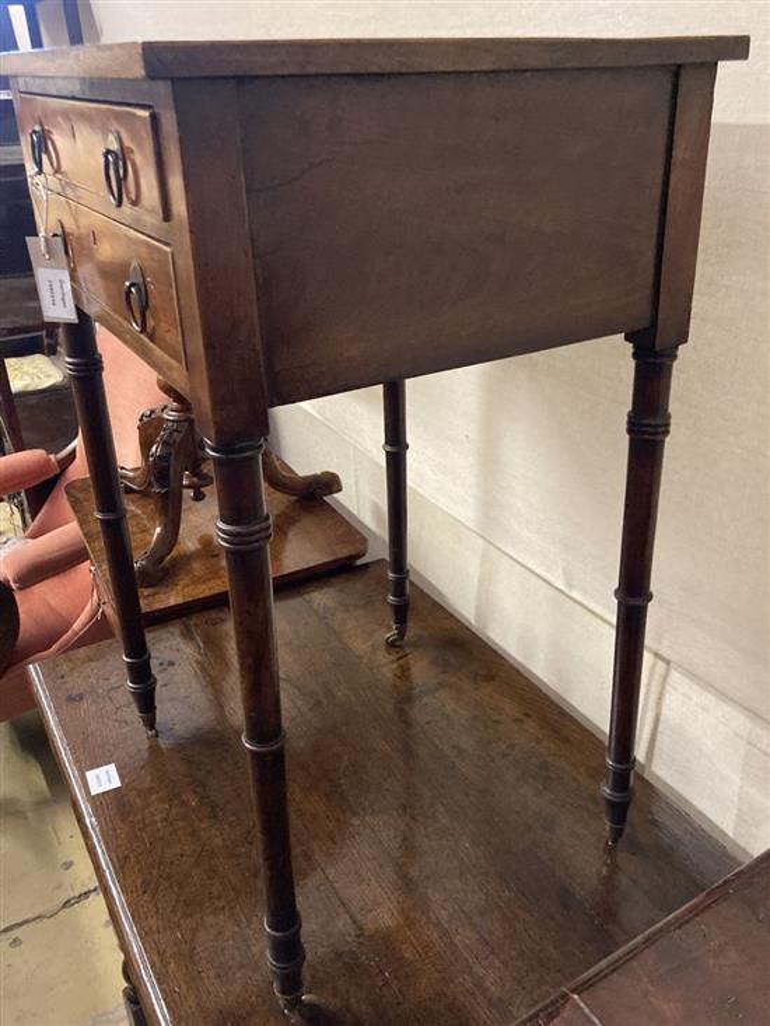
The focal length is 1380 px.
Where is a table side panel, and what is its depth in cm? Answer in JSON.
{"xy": [450, 219], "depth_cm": 113.4}
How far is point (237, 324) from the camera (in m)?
1.075
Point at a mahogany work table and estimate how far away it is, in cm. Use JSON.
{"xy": [368, 282], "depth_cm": 111.7}
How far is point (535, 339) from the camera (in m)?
1.215
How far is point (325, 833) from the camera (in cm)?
155.2
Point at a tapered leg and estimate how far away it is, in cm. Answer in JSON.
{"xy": [261, 692], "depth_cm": 120.6}
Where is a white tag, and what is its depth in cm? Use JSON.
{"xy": [52, 277], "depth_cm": 142.8}
